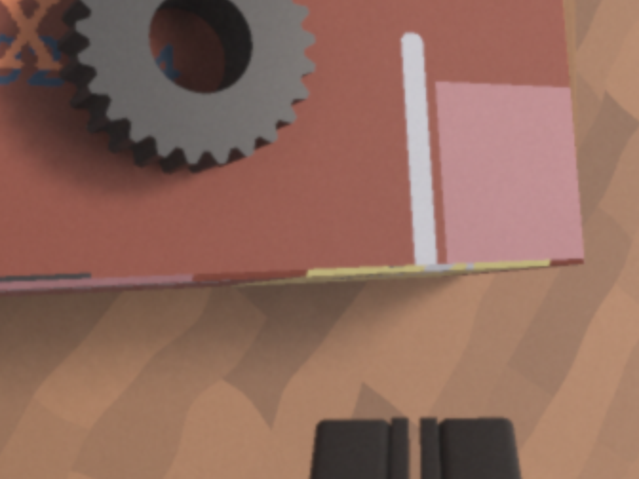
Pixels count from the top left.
### Camera-to-gear seen at [227, 8] range? (in cm)
13.6

### camera to point [419, 6] distance pls
(in cm)
15.6

### how far point [620, 441] from the gear seen at [227, 8]
(in cm)
11.3

### Point [590, 92] is how far from the camera? (in cm)
20.8

### Is point [84, 210] farther from the camera than point [371, 335]?
Nope

